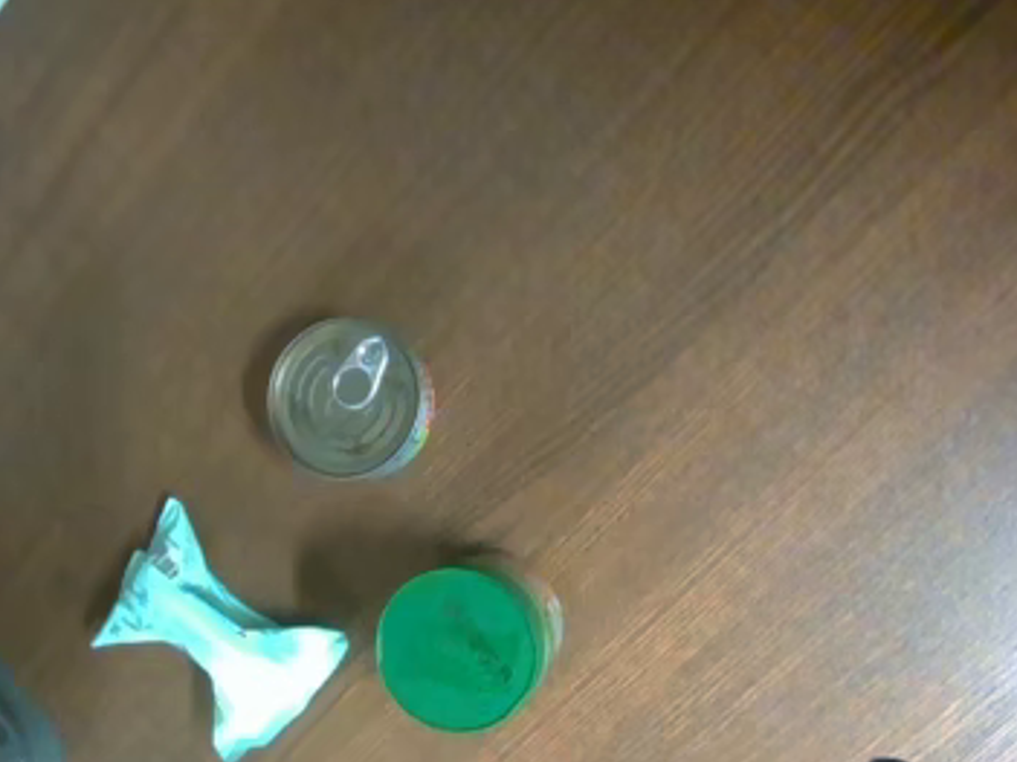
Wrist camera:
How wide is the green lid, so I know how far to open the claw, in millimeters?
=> 67
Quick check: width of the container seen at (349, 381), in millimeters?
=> 80
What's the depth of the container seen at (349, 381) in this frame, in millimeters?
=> 442
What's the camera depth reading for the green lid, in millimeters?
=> 372
